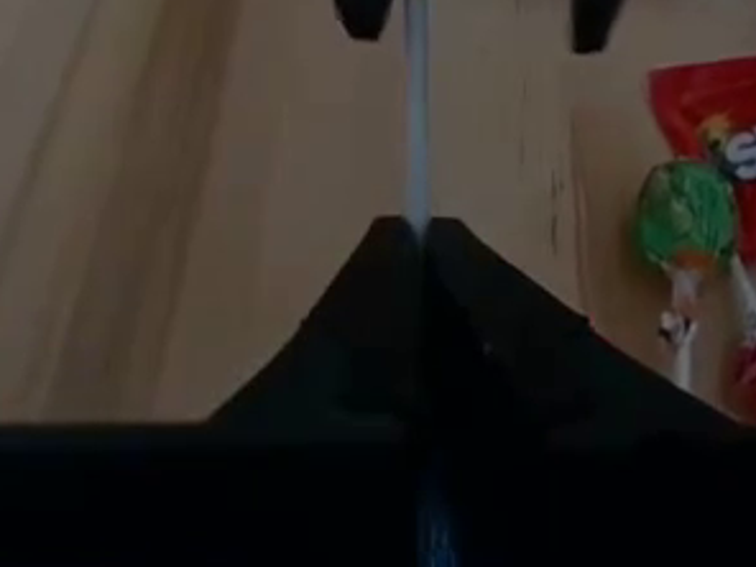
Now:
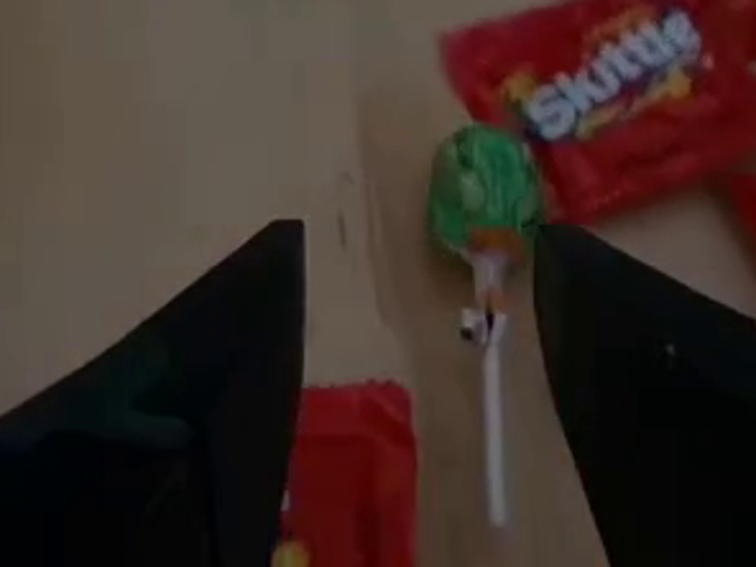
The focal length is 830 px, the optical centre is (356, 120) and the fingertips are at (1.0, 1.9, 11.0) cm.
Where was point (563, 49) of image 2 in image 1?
out of view
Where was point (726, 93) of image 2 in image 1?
out of view
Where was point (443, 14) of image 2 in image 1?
[652, 52]
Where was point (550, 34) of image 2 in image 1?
[752, 86]
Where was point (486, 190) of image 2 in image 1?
[694, 216]
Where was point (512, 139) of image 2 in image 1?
[715, 174]
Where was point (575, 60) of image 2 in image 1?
out of view
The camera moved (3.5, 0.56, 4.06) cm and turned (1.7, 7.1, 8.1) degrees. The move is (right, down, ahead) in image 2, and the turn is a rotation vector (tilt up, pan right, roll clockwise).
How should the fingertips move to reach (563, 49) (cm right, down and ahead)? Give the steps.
Match in image 1: out of view, so can't triangulate
Depth ≈ 22.5 cm
Right of the camera = (x - centre x) * depth / focal length = (563 - 356) * 22.5 / 830 = 5.6 cm
Down from the camera = (y - centre y) * depth / focal length = (49 - 120) * 22.5 / 830 = -1.9 cm
From the fingertips = (right, down, depth) - fingertips = (5.6, -1.9, 22.5) - (1.0, 1.9, 11.0) = (4.6, -3.8, 11.5) cm
If I closed now, would that point be between the fingertips? no
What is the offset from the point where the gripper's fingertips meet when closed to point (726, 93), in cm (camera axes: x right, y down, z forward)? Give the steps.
Match in image 1: out of view, so can't triangulate
Depth ≈ 20.8 cm
Right of the camera = (x - centre x) * depth / focal length = (726 - 356) * 20.8 / 830 = 9.3 cm
Down from the camera = (y - centre y) * depth / focal length = (93 - 120) * 20.8 / 830 = -0.7 cm
From the fingertips = (right, down, depth) - fingertips = (9.3, -0.7, 20.8) - (1.0, 1.9, 11.0) = (8.3, -2.6, 9.8) cm
If I closed now, would that point be between the fingertips? no
